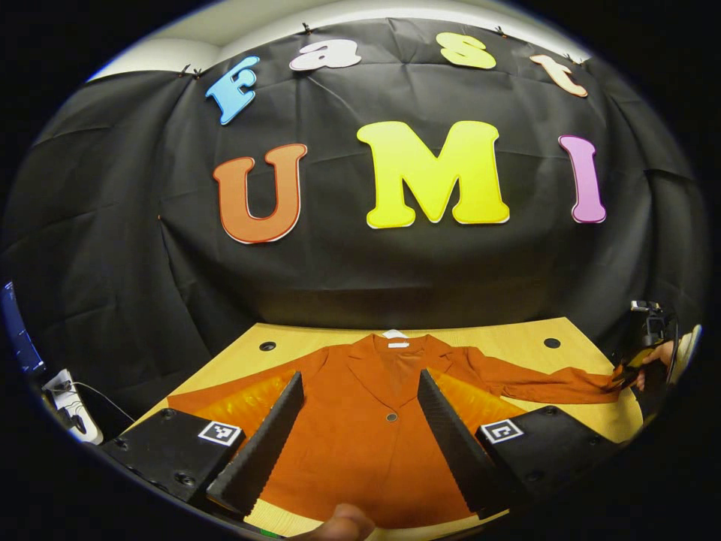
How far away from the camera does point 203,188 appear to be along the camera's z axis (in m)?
0.596

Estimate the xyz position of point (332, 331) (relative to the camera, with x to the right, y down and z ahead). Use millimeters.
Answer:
(-86, 211, 705)

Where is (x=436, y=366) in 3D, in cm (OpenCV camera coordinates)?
(16.0, 22.8, 45.2)

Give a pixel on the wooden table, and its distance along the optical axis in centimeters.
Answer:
(486, 346), 50.8 centimeters

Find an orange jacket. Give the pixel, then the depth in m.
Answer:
(366, 436), 0.298 m

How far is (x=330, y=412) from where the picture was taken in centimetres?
36.9

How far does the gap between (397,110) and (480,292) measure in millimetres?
541

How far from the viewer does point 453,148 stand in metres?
0.428

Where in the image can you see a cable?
(98, 392)

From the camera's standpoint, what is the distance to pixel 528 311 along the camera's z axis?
1.819 ft

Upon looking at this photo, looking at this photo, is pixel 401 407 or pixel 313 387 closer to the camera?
pixel 401 407

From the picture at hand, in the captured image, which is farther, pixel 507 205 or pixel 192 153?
pixel 192 153

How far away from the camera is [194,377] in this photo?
46.3 centimetres

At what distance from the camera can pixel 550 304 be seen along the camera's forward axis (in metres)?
0.518

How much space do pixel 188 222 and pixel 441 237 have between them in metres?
0.735

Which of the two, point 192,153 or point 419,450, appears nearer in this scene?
point 419,450

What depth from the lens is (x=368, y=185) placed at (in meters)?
0.497

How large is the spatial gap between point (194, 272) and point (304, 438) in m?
0.688

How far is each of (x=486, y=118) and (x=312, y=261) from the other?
1.929 ft

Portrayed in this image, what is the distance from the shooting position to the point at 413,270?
1.793 ft
